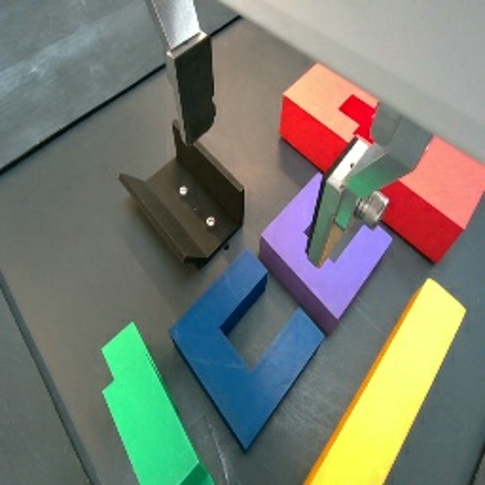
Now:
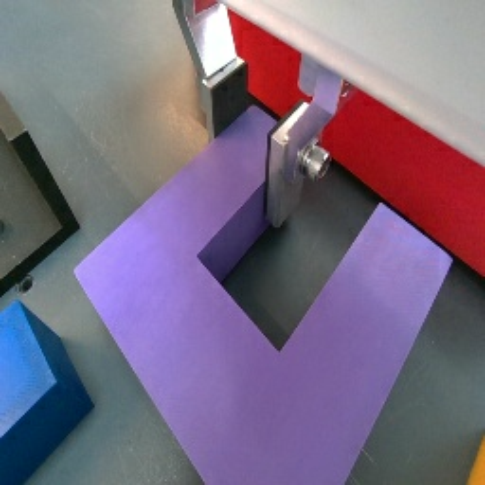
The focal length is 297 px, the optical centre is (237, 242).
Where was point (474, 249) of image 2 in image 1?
[409, 234]
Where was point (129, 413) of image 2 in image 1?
[279, 292]
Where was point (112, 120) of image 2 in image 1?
[245, 173]
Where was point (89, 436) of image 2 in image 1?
[266, 298]
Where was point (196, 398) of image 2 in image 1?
[310, 278]
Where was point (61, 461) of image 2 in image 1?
[257, 305]
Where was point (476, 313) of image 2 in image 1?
[411, 260]
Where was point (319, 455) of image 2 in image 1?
[351, 293]
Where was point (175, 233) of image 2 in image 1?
[293, 226]
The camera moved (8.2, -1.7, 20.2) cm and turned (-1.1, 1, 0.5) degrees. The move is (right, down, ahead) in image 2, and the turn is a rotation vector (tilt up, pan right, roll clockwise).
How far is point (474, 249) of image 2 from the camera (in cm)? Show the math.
In image 1: (409, 234)
Lens distortion: small
Without the rotation = (409, 234) rotated by (1.1, -1, -0.5) degrees = (402, 227)
Shift in x = 402 − 474 = -72 px
Pixels from centre = 402 − 237 = 165 px
Depth = (focal length × move right − pixels from centre × move ahead) / shift = (297 × 8.2 − 165 × 20.2) / (-72) = (2435.4 − 3333) / (-72) = -897.6 / (-72) = 12.5 cm
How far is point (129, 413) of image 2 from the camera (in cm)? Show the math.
In image 1: (279, 292)
Lens distortion: small, but non-square pixels can throw off triangulation
Depth ≈ 11.5 cm
